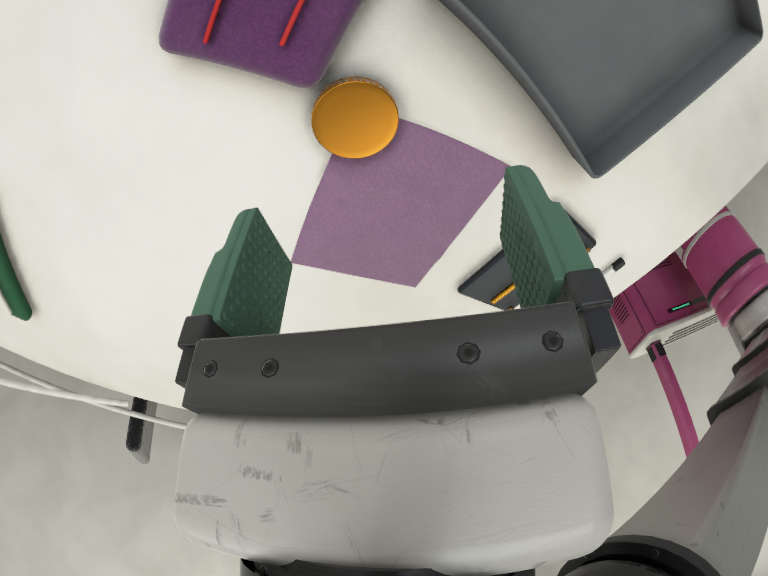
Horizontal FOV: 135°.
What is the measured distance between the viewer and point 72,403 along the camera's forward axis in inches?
39.80

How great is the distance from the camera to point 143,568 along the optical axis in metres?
0.784

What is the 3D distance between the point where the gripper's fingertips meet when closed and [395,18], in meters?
0.137

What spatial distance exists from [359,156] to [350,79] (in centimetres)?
5.6

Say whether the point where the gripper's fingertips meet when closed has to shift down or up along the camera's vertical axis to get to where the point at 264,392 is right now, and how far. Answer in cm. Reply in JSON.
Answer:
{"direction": "down", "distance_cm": 5.0}

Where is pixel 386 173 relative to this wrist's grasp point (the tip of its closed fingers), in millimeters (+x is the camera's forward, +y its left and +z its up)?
(113, -2, 61)

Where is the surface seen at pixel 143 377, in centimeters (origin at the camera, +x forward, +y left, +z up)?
(50.0, 46.8, -17.4)

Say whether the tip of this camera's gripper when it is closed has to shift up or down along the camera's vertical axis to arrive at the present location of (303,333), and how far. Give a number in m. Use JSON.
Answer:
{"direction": "down", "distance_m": 0.038}

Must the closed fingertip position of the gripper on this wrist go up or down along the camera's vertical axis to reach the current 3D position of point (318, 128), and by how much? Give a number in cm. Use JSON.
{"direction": "up", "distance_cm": 7.7}

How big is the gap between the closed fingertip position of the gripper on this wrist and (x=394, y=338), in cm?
7.2

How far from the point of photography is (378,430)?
5.7 centimetres

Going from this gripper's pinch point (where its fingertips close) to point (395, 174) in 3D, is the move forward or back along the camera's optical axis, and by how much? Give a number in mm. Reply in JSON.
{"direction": "forward", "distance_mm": 115}

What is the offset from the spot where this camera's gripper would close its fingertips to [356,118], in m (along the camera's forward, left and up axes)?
(0.063, 0.018, 0.082)

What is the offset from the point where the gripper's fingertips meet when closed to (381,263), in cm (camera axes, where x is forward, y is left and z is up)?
(19.5, 0.3, -0.3)

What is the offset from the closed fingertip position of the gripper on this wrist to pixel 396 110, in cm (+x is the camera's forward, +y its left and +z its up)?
(6.1, -0.8, 8.7)

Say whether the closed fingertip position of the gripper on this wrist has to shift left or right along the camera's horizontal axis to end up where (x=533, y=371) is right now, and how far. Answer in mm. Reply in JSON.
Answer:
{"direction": "right", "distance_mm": 29}

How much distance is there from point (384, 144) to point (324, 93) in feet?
0.180

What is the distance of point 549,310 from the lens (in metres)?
0.064

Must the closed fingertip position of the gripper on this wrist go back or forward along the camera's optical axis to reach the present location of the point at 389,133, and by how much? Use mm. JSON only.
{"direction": "forward", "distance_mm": 74}

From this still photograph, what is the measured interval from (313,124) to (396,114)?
54 mm
